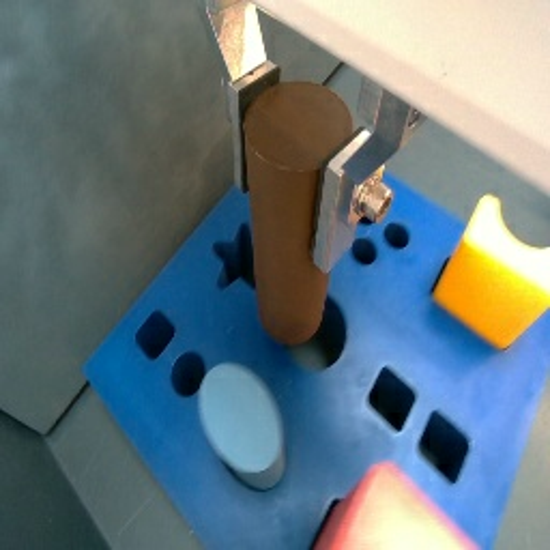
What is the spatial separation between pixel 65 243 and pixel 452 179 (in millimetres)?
344

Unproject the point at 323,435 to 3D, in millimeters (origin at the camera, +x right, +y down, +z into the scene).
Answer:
(31, 68, 192)

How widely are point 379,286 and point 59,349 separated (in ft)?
0.77

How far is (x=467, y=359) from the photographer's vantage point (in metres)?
0.20

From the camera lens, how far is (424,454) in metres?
0.23

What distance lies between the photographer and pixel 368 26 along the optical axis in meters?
0.07

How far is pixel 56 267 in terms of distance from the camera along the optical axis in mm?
246

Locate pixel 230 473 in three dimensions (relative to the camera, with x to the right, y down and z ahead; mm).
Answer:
(-21, 82, 187)

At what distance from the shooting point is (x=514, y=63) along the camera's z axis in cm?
5.5

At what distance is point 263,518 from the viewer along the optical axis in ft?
0.58

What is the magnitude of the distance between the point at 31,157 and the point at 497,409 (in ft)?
1.07

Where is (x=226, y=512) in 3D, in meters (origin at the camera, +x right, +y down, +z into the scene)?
(-0.023, 0.095, 0.180)

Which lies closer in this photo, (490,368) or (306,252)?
(306,252)

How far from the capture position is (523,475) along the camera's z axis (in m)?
0.22

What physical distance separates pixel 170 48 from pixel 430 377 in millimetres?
279

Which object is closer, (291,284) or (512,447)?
(291,284)

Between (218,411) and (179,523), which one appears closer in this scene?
(218,411)

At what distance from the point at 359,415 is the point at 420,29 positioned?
0.17m

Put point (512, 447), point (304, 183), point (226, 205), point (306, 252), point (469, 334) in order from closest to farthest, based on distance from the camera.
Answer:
point (304, 183) → point (306, 252) → point (512, 447) → point (469, 334) → point (226, 205)

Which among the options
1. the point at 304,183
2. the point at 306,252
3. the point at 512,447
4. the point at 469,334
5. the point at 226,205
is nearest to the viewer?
the point at 304,183

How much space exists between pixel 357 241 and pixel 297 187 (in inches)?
5.90

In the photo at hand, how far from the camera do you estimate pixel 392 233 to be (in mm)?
255

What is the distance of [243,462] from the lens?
143 mm
